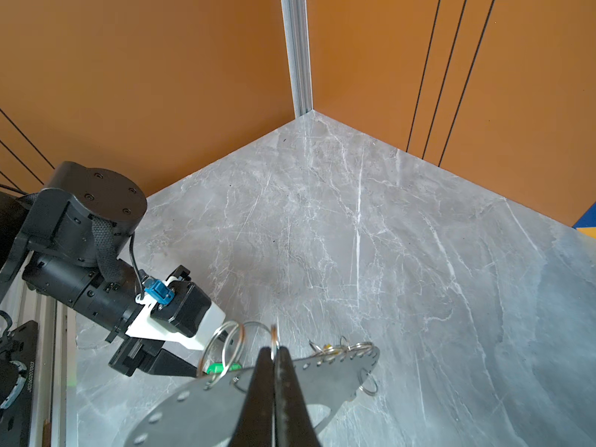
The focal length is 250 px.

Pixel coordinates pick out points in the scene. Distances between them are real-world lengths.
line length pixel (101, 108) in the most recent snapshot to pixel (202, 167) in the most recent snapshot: 25.5 centimetres
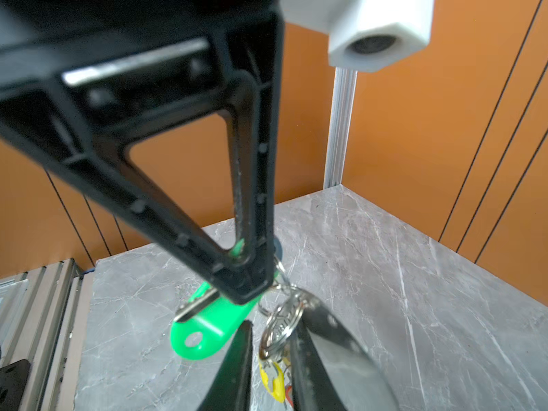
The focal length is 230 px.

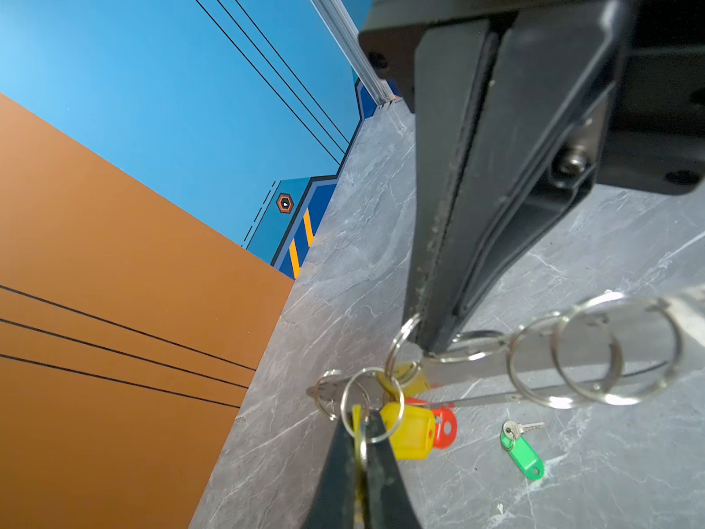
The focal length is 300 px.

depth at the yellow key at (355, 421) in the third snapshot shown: 8.6 centimetres
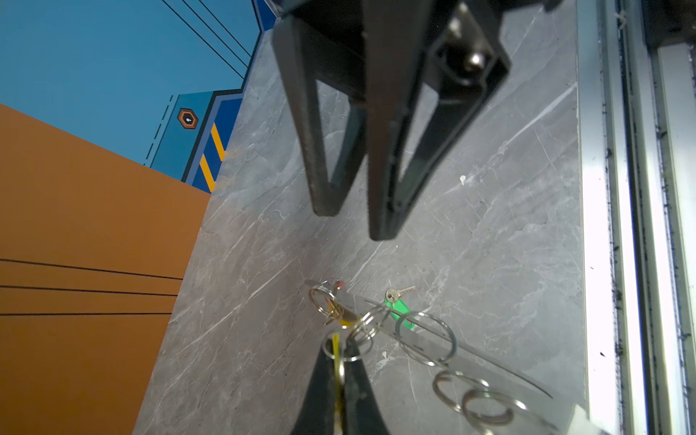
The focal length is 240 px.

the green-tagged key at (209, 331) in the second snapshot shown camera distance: 8.2 centimetres
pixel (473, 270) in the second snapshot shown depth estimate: 47.5 centimetres
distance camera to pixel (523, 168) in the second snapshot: 38.9 centimetres
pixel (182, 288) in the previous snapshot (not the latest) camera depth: 54.6 centimetres
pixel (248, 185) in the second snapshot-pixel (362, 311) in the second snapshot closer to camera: pixel (248, 185) in the second snapshot
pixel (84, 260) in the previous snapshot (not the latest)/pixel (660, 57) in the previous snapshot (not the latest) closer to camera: pixel (660, 57) in the previous snapshot (not the latest)
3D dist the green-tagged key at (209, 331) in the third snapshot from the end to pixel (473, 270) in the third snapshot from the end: 58.4 centimetres
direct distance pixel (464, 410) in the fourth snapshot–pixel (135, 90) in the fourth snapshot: 73.0 centimetres
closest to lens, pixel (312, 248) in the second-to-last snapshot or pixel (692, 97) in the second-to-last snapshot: pixel (692, 97) in the second-to-last snapshot
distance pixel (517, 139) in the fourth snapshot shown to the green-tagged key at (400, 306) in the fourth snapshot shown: 26.2 centimetres
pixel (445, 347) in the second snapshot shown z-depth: 35.3 centimetres
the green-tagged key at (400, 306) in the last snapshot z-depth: 33.2 centimetres
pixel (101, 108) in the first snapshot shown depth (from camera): 46.8 centimetres
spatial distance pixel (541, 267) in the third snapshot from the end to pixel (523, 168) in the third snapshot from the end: 16.2 centimetres
